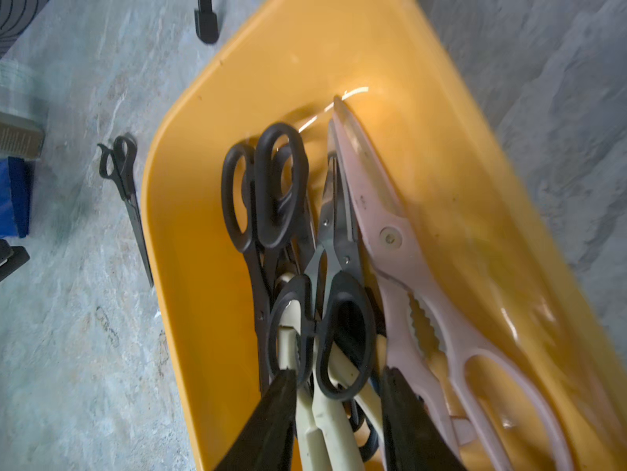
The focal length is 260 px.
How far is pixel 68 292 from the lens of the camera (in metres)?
0.352

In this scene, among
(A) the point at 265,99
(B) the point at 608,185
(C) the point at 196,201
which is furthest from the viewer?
(C) the point at 196,201

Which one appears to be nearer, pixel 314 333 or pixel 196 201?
pixel 314 333

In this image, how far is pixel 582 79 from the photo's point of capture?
0.100 metres

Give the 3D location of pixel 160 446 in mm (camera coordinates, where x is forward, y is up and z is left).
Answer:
(259, -182, 141)

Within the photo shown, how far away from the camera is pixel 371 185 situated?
13.5 cm

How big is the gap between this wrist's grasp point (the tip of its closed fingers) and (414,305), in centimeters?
5.2

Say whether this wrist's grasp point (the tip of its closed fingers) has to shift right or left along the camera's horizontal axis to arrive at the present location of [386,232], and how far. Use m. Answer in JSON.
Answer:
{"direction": "right", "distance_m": 0.029}

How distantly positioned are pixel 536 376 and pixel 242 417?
0.137 meters

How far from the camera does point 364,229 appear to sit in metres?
0.132

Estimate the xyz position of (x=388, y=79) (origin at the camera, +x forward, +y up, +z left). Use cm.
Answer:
(13.3, 7.5, -3.9)

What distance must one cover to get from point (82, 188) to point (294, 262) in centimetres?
32.4

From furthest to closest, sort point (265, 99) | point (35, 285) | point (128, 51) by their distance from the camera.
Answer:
point (35, 285) > point (128, 51) > point (265, 99)

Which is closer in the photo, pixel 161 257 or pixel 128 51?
pixel 161 257

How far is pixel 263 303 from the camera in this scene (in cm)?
15.0

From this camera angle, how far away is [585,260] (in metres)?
0.101

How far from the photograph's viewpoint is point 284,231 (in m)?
0.146

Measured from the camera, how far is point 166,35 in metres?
0.253

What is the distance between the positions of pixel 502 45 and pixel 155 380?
0.349 metres

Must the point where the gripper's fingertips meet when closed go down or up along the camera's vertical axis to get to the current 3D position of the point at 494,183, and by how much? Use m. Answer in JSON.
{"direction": "up", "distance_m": 0.062}

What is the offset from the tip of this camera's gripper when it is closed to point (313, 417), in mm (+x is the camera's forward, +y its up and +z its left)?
(32, -31, 8)

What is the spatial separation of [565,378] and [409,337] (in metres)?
0.055

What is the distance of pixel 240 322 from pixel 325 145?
0.113 metres

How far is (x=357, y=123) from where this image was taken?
5.77 inches

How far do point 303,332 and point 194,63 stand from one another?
231 millimetres

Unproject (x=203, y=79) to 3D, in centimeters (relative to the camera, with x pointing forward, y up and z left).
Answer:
(13.1, 7.0, 5.2)

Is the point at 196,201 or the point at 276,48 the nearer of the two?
the point at 276,48
